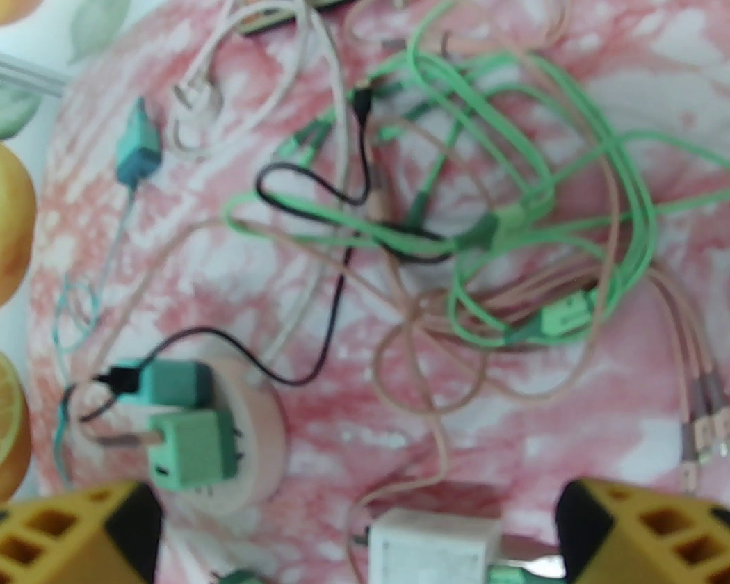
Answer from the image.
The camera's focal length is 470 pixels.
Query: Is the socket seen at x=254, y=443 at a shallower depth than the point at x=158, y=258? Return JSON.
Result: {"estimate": true}
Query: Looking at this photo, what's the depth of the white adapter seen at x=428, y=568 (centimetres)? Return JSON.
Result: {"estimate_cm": 17.8}
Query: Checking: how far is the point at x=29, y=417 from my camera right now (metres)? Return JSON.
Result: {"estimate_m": 0.549}
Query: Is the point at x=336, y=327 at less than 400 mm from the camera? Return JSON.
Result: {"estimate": true}
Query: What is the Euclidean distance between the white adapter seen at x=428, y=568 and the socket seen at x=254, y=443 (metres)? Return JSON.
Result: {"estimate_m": 0.115}
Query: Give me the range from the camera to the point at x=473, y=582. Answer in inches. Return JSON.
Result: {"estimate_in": 6.6}
